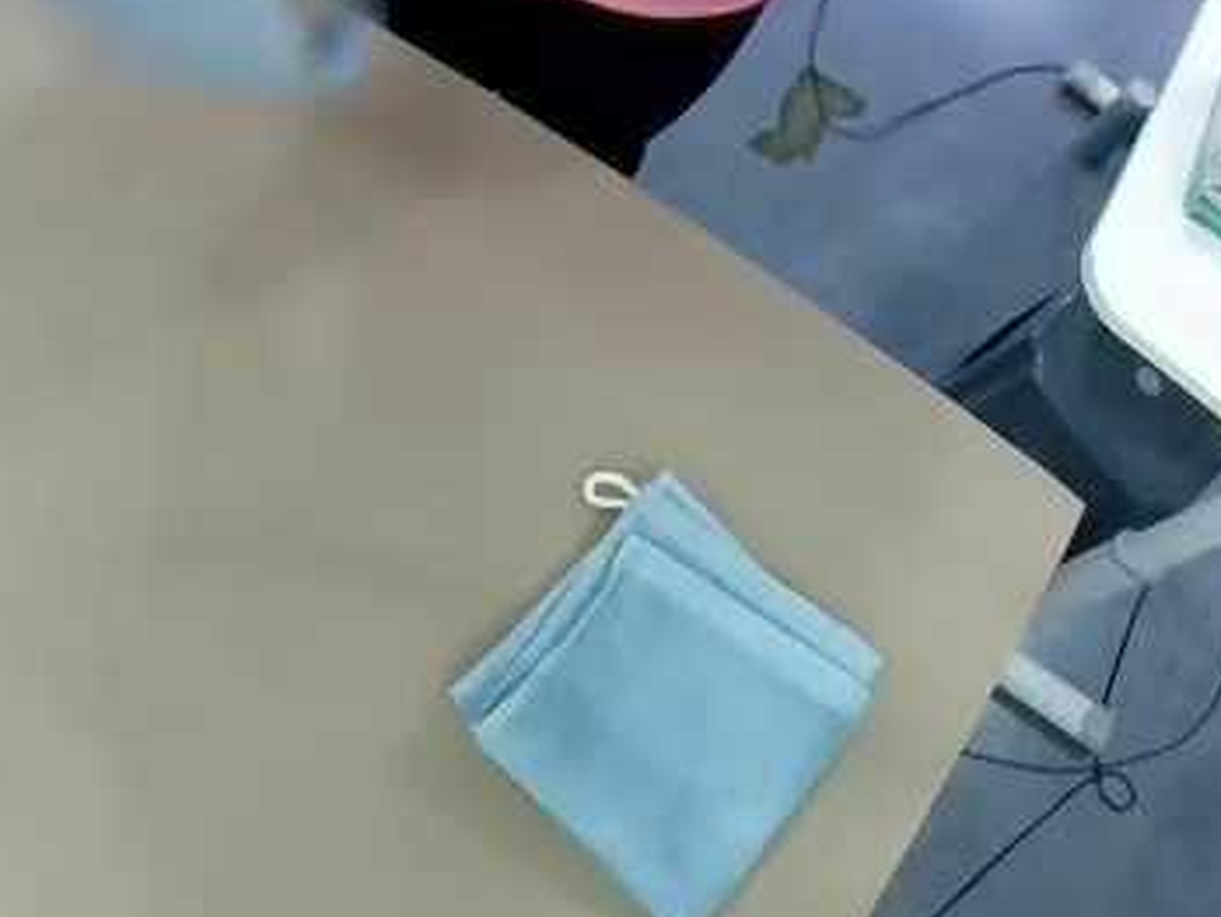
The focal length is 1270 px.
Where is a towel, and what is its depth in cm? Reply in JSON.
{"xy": [669, 698], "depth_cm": 66.2}
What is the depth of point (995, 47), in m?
1.910
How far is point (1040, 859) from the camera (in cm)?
163.7
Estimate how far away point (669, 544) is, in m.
0.684
